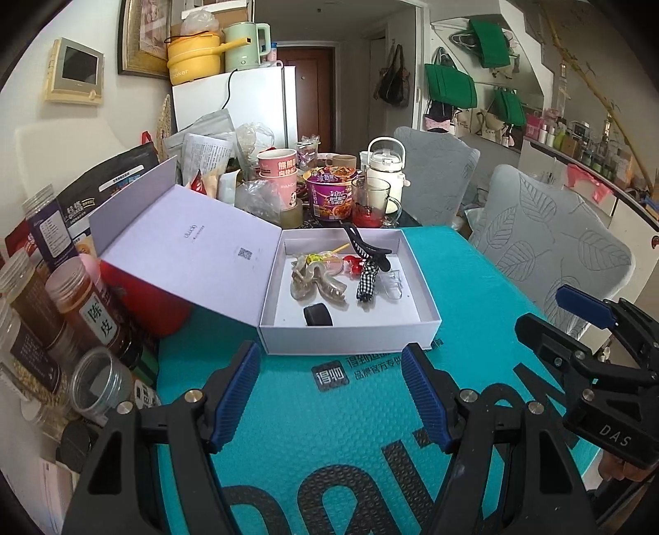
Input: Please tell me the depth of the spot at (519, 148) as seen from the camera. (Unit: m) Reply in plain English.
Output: The spot at (519, 148) has a depth from the camera of 1.642 m.
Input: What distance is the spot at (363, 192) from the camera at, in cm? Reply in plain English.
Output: From where the picture was taken, the spot at (363, 192) is about 46.9 cm away.
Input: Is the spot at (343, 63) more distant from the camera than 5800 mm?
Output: no
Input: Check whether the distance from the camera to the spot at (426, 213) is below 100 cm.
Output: yes
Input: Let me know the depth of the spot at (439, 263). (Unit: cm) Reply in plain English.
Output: Measured from the camera, the spot at (439, 263) is 43.6 cm away.
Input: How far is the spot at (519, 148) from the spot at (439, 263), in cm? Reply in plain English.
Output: The spot at (439, 263) lies at a distance from the spot at (519, 148) of about 234.1 cm.
